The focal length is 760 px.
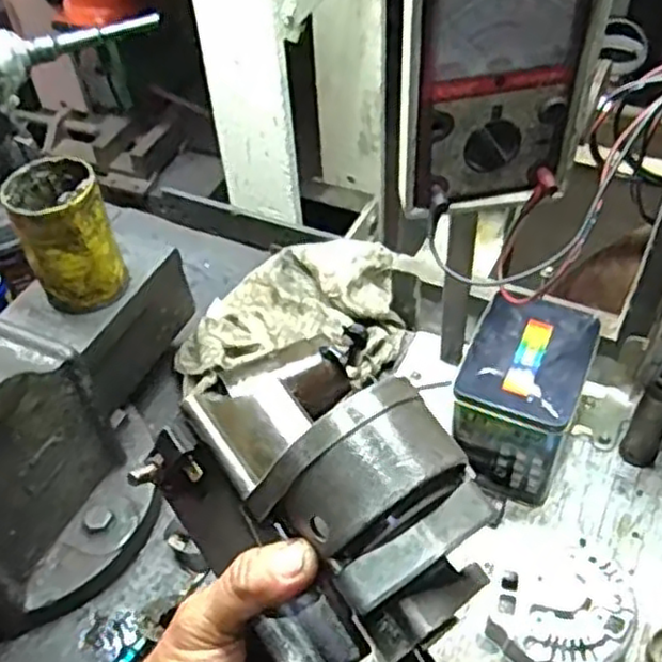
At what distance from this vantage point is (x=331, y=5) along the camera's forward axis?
1.16 metres

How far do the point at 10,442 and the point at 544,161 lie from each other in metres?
0.45

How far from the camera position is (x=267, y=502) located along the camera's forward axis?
31.6 cm

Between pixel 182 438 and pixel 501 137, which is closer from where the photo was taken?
pixel 182 438

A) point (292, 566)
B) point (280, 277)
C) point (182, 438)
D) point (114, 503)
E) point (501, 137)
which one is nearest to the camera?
point (292, 566)

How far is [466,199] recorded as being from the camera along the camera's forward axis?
564mm

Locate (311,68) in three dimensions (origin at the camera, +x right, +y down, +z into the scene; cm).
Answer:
(-3.2, -42.2, 126.1)

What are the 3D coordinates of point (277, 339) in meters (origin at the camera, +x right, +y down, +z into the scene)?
(-0.056, 0.009, 0.791)

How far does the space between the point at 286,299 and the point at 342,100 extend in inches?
21.52

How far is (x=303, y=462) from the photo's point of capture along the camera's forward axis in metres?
0.30

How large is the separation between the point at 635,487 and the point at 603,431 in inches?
2.45

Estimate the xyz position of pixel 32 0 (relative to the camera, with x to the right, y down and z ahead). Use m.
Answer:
(-0.565, -0.623, 1.483)

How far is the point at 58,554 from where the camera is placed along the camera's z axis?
2.126 feet

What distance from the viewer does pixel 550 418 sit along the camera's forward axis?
581 millimetres

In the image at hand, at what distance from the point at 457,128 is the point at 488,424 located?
229 millimetres

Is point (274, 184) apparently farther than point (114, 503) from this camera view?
Yes

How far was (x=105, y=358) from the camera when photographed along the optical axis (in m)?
0.69

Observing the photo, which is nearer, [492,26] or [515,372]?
[492,26]

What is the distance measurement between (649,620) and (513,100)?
1.322 ft

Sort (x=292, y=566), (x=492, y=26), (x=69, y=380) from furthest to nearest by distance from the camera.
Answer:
(x=69, y=380) → (x=492, y=26) → (x=292, y=566)

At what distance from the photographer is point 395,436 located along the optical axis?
0.30m

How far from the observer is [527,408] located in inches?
23.18

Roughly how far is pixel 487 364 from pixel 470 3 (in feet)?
0.89
